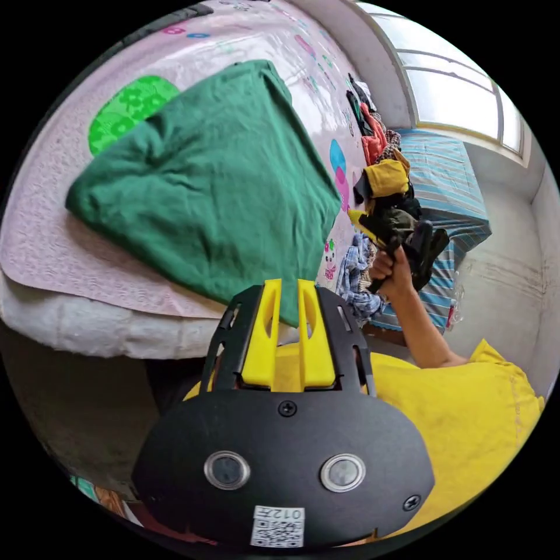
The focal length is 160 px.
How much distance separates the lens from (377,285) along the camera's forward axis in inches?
12.23

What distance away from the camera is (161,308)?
0.415 ft

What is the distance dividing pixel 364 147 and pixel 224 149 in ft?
2.76

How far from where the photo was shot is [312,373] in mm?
64

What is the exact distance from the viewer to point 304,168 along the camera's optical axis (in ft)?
0.79

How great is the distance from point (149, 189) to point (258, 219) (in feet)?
0.41

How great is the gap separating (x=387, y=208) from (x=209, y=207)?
2.893 ft

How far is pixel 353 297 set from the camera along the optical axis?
1.763ft

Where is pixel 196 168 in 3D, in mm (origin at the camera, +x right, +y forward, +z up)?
(-81, 119, 111)

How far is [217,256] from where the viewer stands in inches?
6.25

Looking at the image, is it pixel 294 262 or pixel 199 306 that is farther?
pixel 294 262

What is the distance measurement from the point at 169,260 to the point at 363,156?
90.3cm

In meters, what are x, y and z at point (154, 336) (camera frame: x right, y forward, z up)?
(-0.124, 0.126, -0.050)

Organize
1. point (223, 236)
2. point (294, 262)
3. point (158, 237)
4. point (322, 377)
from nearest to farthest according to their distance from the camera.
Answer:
point (322, 377), point (158, 237), point (223, 236), point (294, 262)

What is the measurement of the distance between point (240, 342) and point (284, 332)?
0.717 ft

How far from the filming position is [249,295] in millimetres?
104

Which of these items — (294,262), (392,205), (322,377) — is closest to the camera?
(322,377)

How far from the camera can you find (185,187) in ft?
0.38

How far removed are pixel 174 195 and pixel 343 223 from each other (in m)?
0.46

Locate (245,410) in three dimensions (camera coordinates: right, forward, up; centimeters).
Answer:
(-1.2, 4.6, -4.3)

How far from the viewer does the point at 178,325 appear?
144mm

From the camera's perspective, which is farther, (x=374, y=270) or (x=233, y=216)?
(x=374, y=270)

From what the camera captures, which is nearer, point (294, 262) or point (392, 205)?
point (294, 262)
